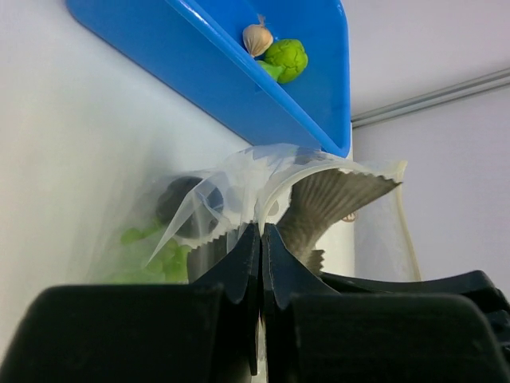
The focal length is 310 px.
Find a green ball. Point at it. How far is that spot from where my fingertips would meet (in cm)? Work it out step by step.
Where the fingertips would meet: at (261, 232), depth ≈ 14.9 cm
Green ball: at (285, 53), depth ≈ 50.1 cm
Ahead = object depth - fingertip depth = 50.1 - 14.9 = 35.2 cm
Right of the fingertips ≈ 4.2 cm
Down from the fingertips ≈ -24.2 cm
Distance = sqrt(ahead^2 + right^2 + down^2) = sqrt(35.2^2 + 4.2^2 + (-24.2)^2) = 42.9 cm
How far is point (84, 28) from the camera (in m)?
0.298
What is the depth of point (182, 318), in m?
0.032
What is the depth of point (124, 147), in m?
0.311
